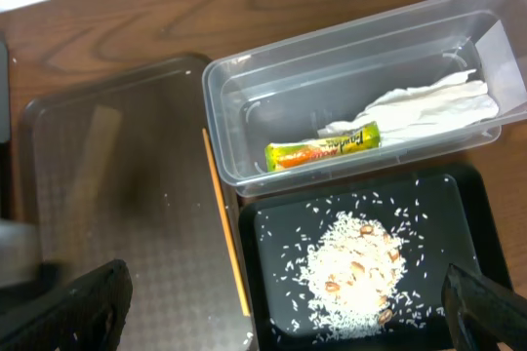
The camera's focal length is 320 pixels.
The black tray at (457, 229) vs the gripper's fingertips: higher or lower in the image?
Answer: The black tray at (457, 229) is higher in the image.
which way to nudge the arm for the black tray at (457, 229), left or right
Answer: That's right.
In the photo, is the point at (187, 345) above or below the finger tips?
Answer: The point at (187, 345) appears below the finger tips in the photo.
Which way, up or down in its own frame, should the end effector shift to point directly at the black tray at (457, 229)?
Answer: Move the gripper down.
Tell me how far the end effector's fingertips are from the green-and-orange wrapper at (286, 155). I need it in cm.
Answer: roughly 28.2 centimeters
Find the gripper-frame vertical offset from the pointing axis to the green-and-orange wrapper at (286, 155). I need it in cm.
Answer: Shift 6.3 centimeters down.
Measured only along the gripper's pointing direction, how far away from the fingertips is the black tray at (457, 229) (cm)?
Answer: Around 23.2 centimeters forward.
